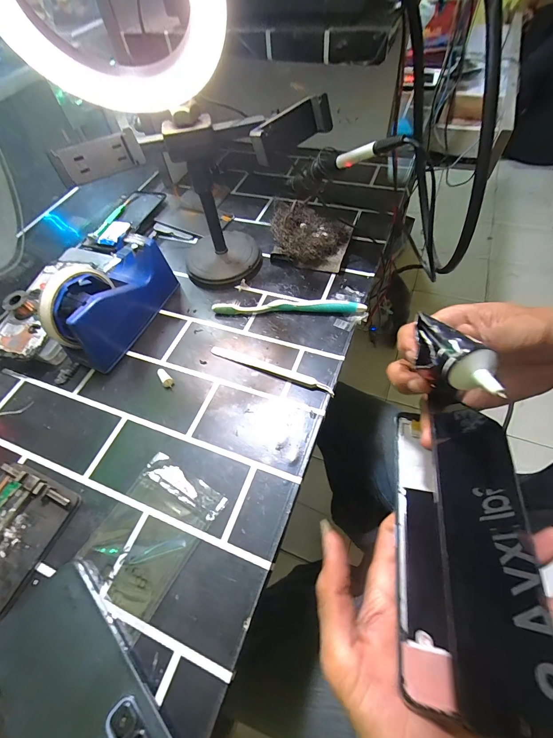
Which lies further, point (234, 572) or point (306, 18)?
point (306, 18)

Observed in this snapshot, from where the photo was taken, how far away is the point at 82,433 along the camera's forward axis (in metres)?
0.330

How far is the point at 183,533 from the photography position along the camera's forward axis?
0.271m

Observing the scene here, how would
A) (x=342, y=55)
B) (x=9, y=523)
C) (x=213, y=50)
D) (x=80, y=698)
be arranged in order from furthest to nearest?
(x=342, y=55), (x=9, y=523), (x=213, y=50), (x=80, y=698)

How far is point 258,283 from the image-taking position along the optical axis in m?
0.424

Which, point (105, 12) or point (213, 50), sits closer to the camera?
point (213, 50)

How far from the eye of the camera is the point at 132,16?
38.8cm

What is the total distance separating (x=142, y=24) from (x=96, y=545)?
0.592m

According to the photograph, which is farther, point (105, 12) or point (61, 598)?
point (105, 12)

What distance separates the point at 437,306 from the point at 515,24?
103.4 cm

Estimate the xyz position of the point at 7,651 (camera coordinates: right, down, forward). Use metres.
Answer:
(-0.199, 0.208, 0.233)

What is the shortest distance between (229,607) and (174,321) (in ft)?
1.015

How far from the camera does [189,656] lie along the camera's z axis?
0.227m

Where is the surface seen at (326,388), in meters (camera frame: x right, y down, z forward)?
(0.052, 0.020, 0.330)

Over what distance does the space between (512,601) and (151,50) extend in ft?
2.249

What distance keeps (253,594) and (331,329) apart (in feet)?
0.884

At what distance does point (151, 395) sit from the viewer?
1.139ft

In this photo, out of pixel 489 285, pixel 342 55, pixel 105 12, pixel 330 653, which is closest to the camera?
pixel 330 653

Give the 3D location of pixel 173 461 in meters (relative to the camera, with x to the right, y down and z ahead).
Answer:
(-0.099, 0.089, 0.304)

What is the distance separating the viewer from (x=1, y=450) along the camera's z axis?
1.080ft

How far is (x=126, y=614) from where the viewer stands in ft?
0.796

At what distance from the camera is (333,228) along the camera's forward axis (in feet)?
1.427

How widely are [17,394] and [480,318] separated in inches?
18.43
